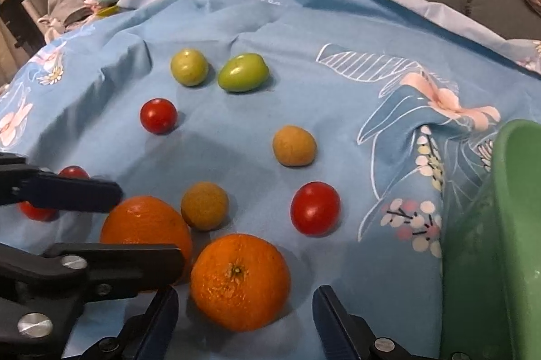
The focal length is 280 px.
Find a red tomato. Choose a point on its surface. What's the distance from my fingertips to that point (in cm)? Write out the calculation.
Where the fingertips would meet: pixel (247, 295), depth: about 12.9 cm
Red tomato: pixel (315, 203), depth: about 13.7 cm
Ahead = object depth - fingertip depth = 13.7 - 12.9 = 0.8 cm
Right of the fingertips: about 3.4 cm
Down from the fingertips: about -4.4 cm
Distance = sqrt(ahead^2 + right^2 + down^2) = sqrt(0.8^2 + 3.4^2 + (-4.4)^2) = 5.6 cm
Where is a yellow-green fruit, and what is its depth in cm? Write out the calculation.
Location: (205, 203)
Edge pixels: (204, 182), (204, 230)
Apparent size = 230 - 182 = 48 px
True size: about 2.6 cm
Depth = focal length * true size / apparent size = 280 * 2.6 / 48 = 15.2 cm
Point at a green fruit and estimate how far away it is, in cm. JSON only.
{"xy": [245, 72], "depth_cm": 20.8}
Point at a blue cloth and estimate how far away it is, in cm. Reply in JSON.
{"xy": [403, 105], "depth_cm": 16.4}
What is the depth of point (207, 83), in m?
0.238
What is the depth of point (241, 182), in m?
0.171
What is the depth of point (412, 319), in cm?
9.0
